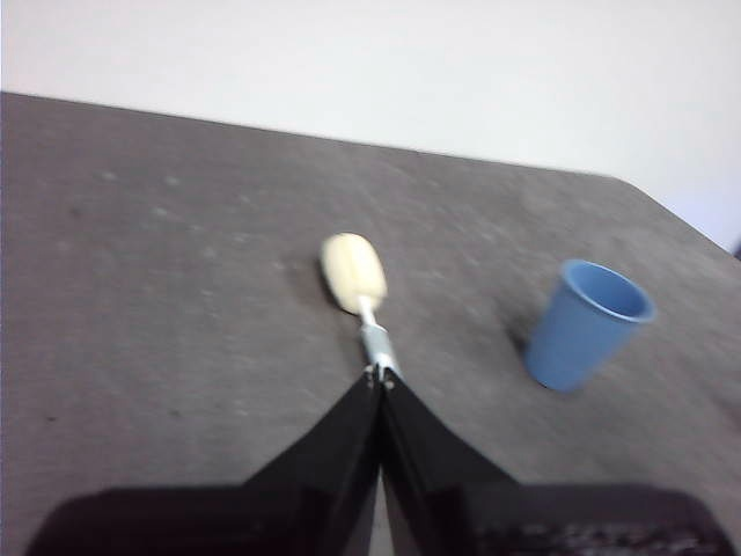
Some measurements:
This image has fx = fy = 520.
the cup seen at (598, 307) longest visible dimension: 12.1 cm.
